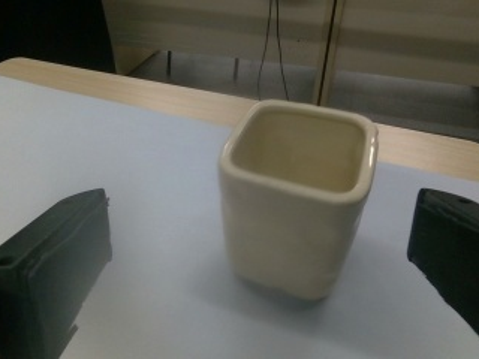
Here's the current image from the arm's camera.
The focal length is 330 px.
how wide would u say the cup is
around 76mm

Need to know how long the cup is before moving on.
around 127mm

